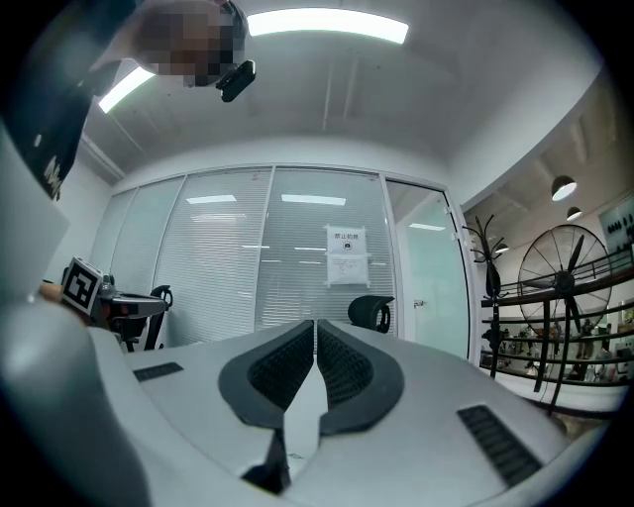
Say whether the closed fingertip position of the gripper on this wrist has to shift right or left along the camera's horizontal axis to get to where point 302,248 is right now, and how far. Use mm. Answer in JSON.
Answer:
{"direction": "left", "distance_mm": 111}

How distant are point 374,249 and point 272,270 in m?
0.804

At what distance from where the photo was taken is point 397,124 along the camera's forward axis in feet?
5.531

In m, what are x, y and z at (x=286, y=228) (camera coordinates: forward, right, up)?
(1.169, -0.249, 0.169)

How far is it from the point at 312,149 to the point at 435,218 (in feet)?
4.993

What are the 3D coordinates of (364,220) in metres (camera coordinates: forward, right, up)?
(1.221, 0.386, 0.246)

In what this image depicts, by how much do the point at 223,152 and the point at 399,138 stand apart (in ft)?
7.357

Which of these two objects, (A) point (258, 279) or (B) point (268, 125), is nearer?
(A) point (258, 279)

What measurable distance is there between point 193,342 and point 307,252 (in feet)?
3.815

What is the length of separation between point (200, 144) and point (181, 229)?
1.317 meters

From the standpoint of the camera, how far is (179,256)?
105.5 centimetres

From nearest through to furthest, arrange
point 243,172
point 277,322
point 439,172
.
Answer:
point 277,322 → point 243,172 → point 439,172

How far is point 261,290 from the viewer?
1026 millimetres

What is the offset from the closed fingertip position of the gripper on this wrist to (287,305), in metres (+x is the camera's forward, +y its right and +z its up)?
(0.902, -0.207, -0.341)

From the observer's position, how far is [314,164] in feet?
4.414

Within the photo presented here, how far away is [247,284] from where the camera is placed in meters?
1.028

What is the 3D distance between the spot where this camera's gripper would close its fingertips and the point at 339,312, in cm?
99.4

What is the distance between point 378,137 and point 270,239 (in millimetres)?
1814

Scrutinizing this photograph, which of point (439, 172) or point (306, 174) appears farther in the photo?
point (439, 172)

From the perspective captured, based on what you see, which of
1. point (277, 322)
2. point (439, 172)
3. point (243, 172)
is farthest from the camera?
point (439, 172)

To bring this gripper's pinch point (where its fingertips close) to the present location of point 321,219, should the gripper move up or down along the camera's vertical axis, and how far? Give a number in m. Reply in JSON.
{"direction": "up", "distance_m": 0.299}

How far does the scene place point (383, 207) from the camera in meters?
1.273

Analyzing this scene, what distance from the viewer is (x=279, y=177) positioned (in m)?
1.317

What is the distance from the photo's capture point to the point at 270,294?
1023 mm

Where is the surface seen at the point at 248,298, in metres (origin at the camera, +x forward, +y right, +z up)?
(0.999, -0.505, -0.354)

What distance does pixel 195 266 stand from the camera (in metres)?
1.041

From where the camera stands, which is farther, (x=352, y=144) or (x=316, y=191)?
(x=352, y=144)
